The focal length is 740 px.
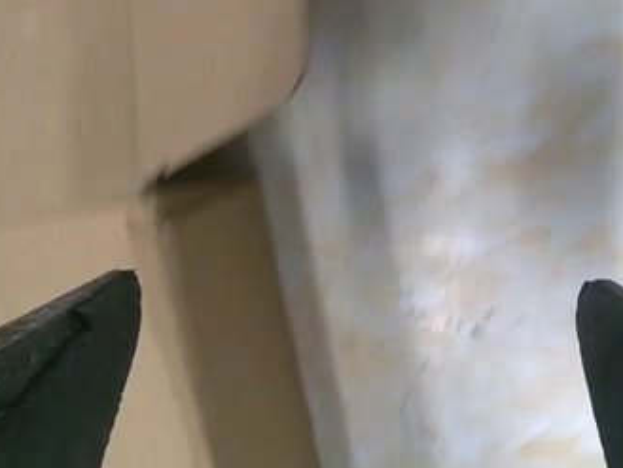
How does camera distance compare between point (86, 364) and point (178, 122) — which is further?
point (178, 122)

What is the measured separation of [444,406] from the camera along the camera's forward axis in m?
0.242

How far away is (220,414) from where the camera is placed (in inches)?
8.19

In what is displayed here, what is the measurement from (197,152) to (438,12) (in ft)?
0.277

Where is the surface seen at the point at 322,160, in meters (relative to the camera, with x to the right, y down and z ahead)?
(0.004, -0.024, 0.236)

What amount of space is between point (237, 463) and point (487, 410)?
0.081 meters

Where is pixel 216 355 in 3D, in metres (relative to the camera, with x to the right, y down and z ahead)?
(-0.026, 0.033, 0.208)

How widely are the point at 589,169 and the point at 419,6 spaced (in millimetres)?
69

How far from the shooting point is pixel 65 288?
280 mm

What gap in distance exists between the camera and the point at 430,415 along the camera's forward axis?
245 mm

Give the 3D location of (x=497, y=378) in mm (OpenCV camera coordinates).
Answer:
(59, 46, 234)

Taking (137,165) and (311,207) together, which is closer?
(137,165)

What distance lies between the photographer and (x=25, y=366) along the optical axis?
0.339 ft

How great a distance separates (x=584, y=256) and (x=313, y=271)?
0.086m

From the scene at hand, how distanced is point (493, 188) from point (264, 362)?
89mm

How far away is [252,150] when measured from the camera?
24.3 cm

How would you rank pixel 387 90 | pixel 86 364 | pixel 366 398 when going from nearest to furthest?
1. pixel 86 364
2. pixel 387 90
3. pixel 366 398

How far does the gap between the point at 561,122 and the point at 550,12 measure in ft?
0.103

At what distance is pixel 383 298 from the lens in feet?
0.788

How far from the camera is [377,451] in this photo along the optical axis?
25.5cm

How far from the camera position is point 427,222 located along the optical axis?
0.752 ft

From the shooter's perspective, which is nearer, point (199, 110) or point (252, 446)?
point (199, 110)

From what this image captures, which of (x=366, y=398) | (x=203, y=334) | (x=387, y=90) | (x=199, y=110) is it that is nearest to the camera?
(x=199, y=110)
